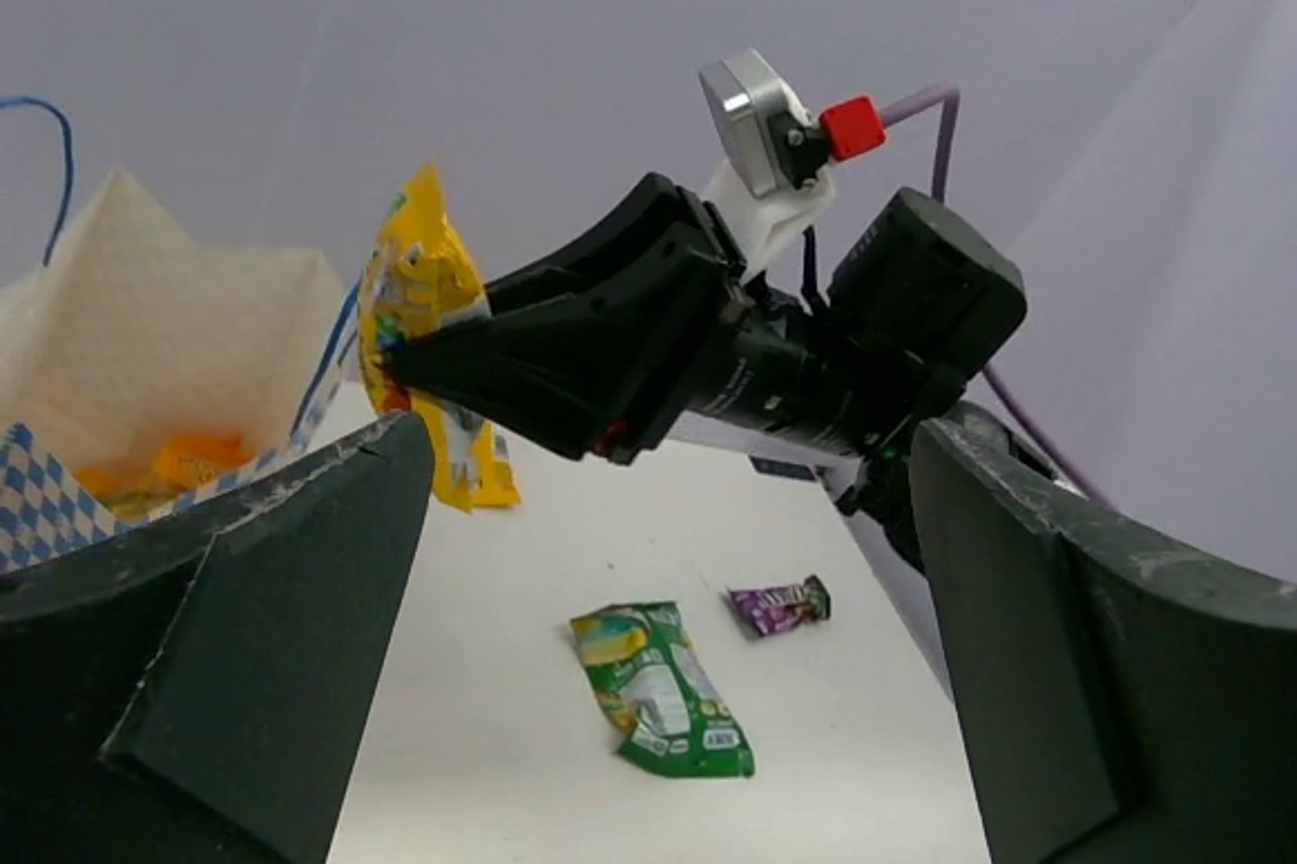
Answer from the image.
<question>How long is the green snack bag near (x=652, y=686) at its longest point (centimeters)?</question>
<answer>15.1</answer>
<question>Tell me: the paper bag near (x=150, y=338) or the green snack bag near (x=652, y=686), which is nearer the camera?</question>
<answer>paper bag</answer>
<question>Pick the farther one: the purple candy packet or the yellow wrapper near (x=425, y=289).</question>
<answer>purple candy packet</answer>
